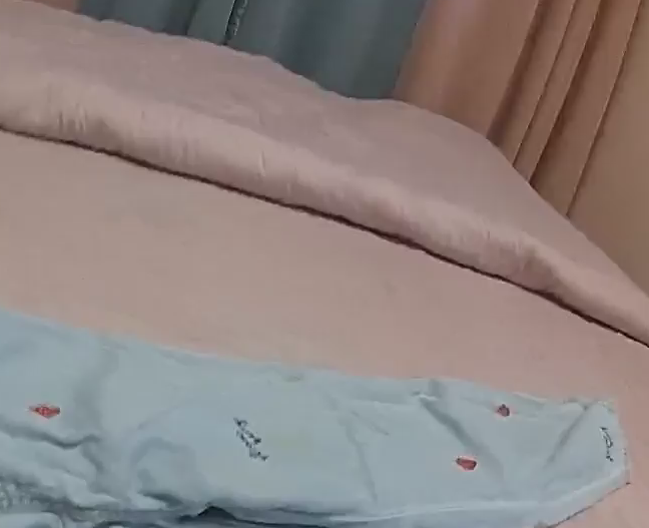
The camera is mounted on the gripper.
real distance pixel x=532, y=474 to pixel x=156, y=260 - 35.9 cm.
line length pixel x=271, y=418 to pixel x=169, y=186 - 43.2 cm.
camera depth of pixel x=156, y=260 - 51.7 cm.
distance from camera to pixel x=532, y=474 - 44.2 cm.
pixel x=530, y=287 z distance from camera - 92.2 cm.
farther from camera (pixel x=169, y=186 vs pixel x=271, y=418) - Pixel x=169, y=186.
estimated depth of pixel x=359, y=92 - 156.0 cm.
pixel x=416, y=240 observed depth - 83.9 cm.
